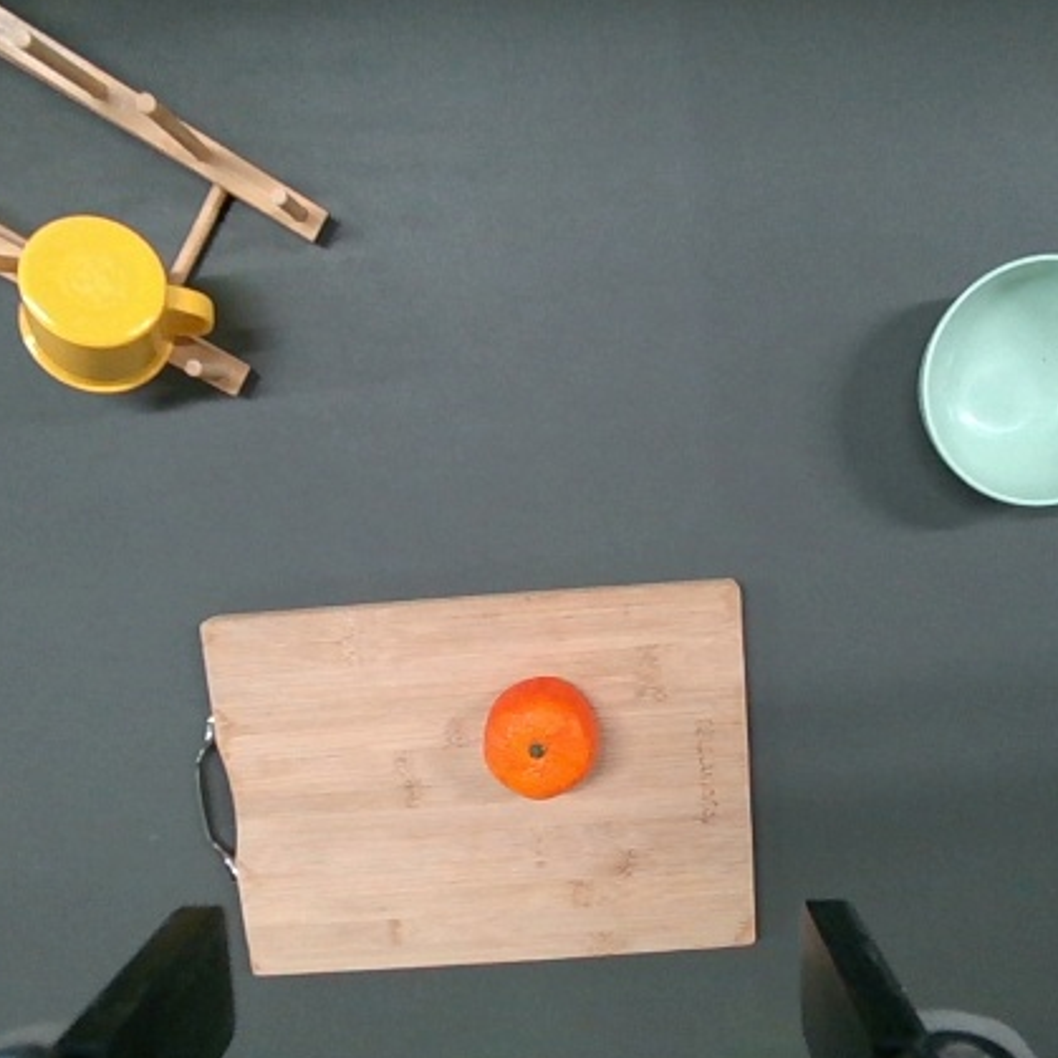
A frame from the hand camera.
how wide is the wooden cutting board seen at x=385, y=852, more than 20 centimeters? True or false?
True
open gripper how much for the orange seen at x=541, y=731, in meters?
roughly 0.068 meters
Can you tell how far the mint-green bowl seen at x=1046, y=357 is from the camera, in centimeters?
The camera is 56.9 centimeters from the mint-green bowl seen at x=1046, y=357.
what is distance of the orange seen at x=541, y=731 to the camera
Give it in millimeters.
Estimated at 549 millimeters.
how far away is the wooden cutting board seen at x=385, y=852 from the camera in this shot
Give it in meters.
Maybe 0.624 meters.
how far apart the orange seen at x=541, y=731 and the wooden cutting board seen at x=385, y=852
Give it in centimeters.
I get 15.5 centimeters.
